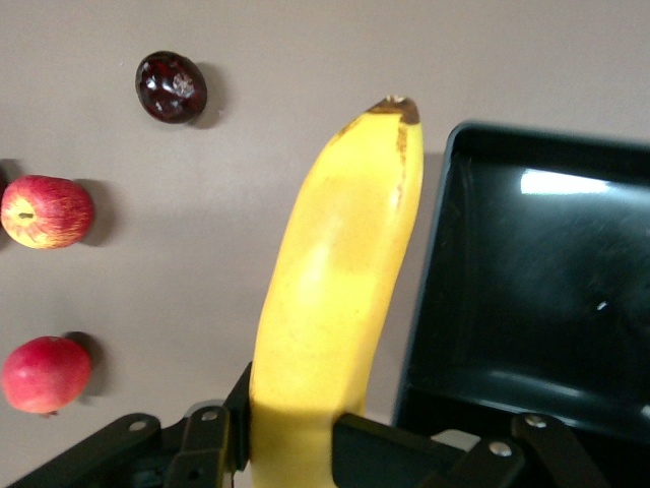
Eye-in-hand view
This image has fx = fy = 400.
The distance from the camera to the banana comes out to 4.4 inches.
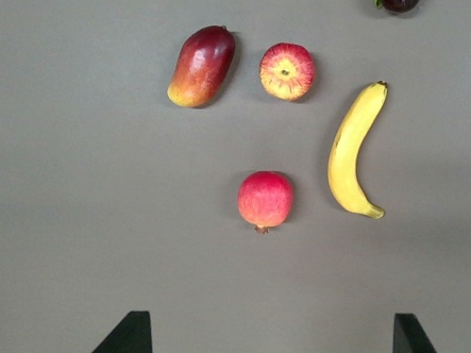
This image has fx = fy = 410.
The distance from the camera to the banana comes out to 21.8 inches.
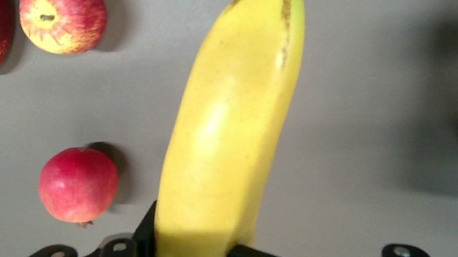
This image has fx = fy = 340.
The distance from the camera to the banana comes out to 4.4 inches.
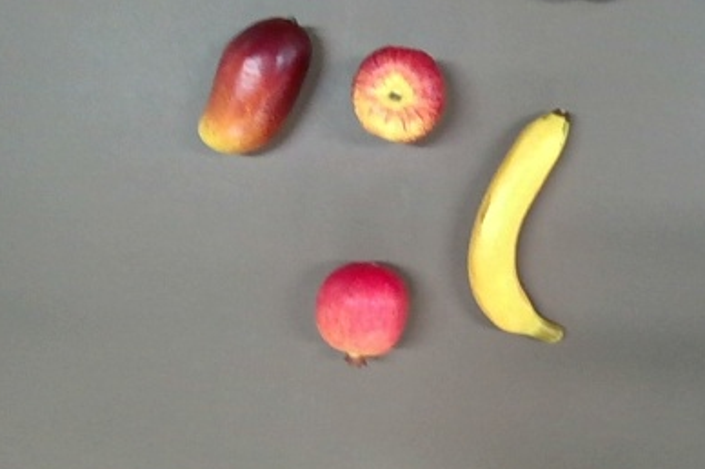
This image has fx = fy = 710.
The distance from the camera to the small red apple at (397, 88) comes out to 20.8 inches.
